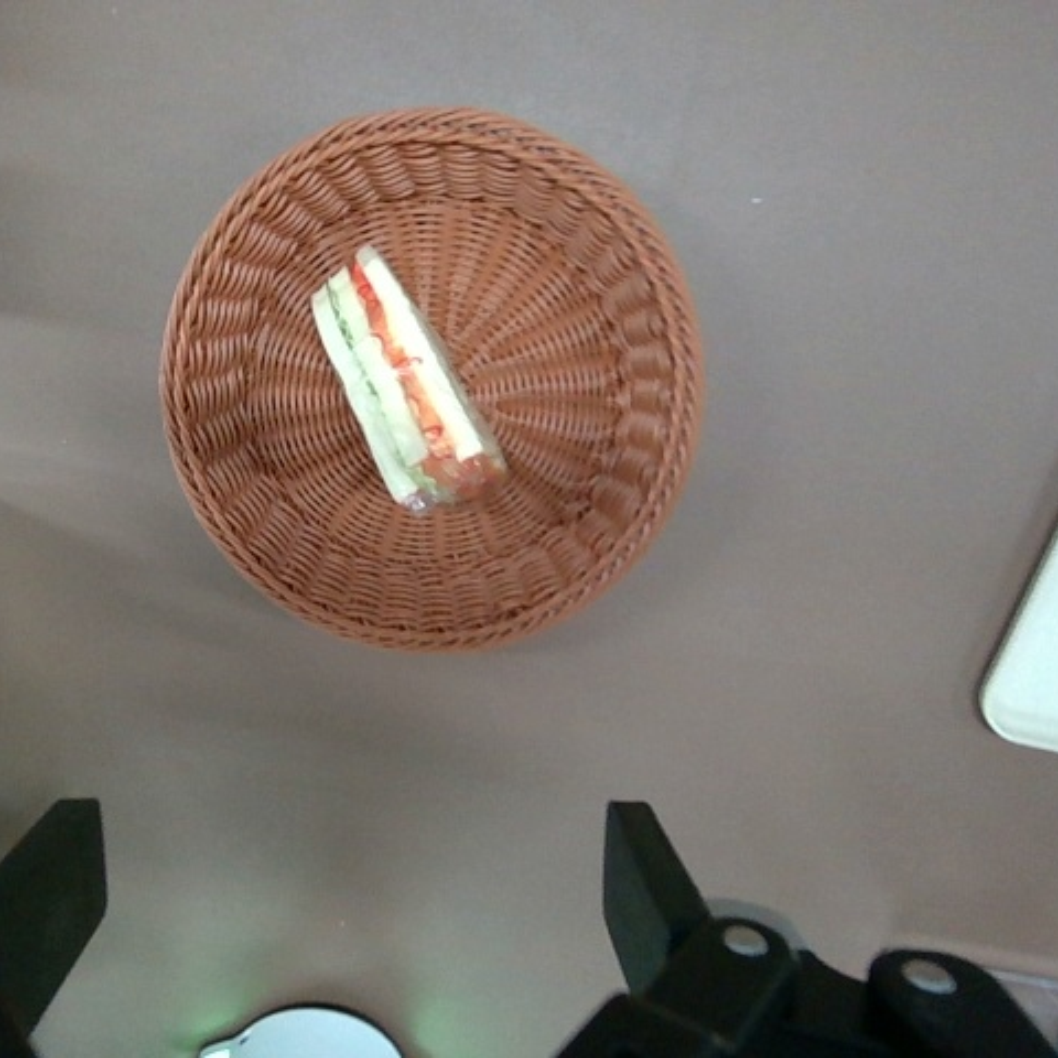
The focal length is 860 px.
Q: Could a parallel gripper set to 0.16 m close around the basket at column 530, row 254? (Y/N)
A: N.
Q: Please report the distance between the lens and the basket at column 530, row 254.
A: Maybe 476 mm.
